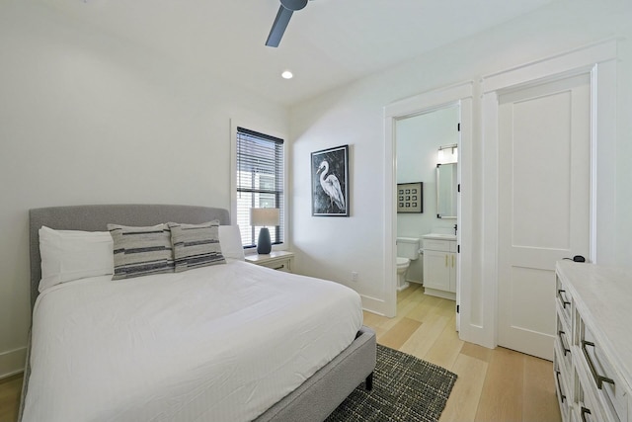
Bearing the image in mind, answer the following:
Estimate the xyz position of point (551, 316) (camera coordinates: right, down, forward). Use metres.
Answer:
(1.86, 0.84, 1.94)

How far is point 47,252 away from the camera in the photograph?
5.70 ft

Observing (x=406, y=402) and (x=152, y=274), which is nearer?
(x=406, y=402)

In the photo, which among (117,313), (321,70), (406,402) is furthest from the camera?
(321,70)

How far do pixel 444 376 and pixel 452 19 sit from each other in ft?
9.18

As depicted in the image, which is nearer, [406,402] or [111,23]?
[406,402]

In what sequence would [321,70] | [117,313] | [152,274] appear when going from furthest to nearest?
1. [321,70]
2. [152,274]
3. [117,313]

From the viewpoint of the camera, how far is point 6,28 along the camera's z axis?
5.86 ft

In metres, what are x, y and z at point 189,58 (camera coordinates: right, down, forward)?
(-1.35, -1.61, 2.60)

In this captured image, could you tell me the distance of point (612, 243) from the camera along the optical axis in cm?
166

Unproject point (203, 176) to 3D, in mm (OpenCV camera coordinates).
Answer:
(-1314, -405, 2875)

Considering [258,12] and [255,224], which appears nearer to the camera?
[258,12]

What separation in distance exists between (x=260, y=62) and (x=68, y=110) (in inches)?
69.2

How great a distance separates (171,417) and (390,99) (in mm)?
3001

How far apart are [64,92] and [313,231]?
2.81 metres

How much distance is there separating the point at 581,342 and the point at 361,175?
2255 millimetres

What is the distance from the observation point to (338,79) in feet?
9.85

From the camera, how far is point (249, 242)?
131 inches

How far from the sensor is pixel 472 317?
2.23 metres

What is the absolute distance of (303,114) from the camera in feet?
11.8

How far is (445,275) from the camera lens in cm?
332

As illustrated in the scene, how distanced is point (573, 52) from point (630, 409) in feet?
7.60

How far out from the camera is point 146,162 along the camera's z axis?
2451mm
